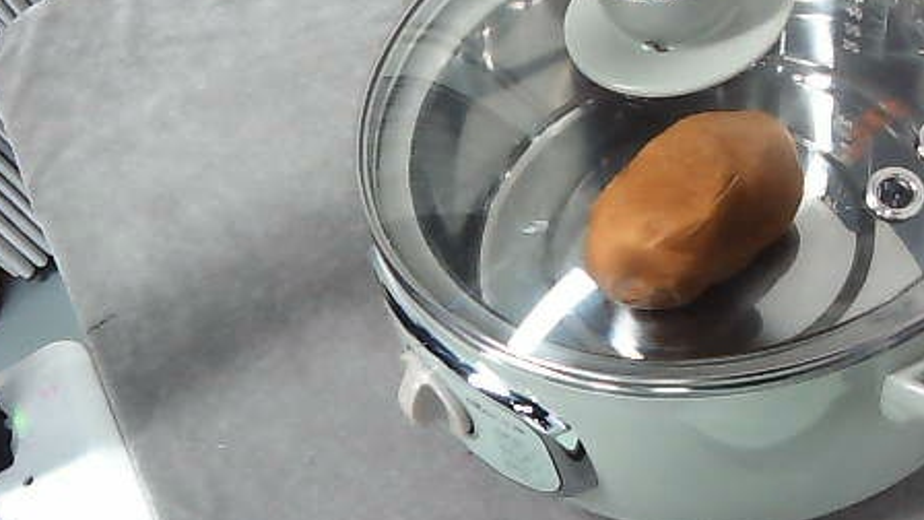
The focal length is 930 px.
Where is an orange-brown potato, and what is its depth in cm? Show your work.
Position in the image: (710, 192)
Edge pixels: (595, 276), (791, 139)
Apparent size = sqrt((791 - 595)^2 + (276 - 139)^2) = 239 px
True size ≈ 8.9 cm
Distance from the camera = focal length * true size / apparent size = 930 * 8.9 / 239 = 34.6 cm
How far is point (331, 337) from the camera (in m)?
0.48
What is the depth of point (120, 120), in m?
0.62
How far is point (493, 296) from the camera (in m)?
0.41
